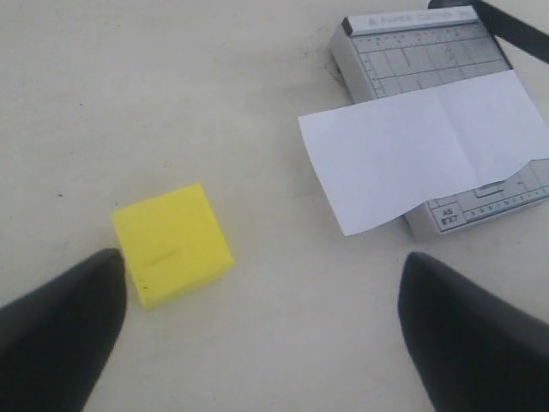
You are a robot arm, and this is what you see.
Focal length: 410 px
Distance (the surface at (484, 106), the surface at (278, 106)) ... 21 centimetres.
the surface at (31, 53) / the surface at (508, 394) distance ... 40 centimetres.
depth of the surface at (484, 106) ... 42 centimetres.
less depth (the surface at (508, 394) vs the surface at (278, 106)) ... The surface at (508, 394).
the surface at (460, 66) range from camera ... 43 centimetres.
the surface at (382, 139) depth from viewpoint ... 37 centimetres.
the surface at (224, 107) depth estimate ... 38 centimetres.
